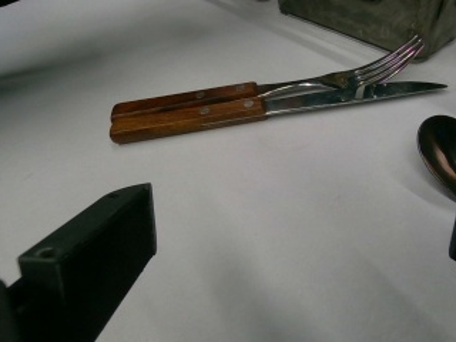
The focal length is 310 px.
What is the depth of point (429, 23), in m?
0.188
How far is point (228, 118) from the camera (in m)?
0.188
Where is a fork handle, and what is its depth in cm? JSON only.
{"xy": [227, 93], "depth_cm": 19.7}
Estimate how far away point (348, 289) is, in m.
0.119
